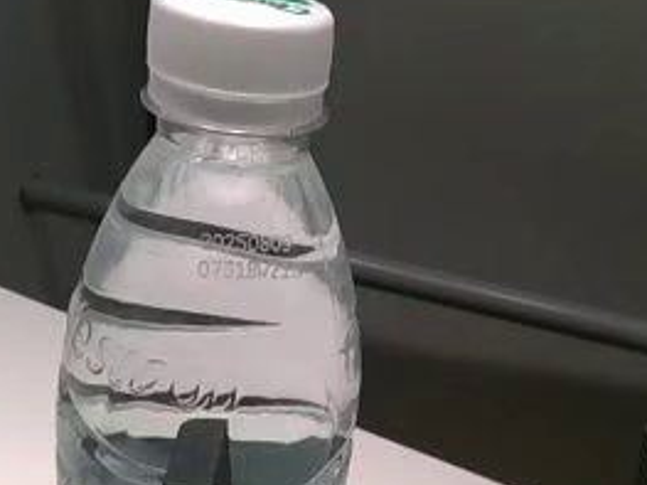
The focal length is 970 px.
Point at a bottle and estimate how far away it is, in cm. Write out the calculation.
Pixel: (212, 296)
Edges: (72, 303), (357, 344)
Size in the image = √((357 - 72)² + (344 - 303)²) = 288 px
Actual size ≈ 5.3 cm
Depth = focal length · actual size / size in the image = 970 · 5.3 / 288 = 17.9 cm
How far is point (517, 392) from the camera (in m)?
0.911
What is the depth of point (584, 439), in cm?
91.4
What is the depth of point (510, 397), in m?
0.915
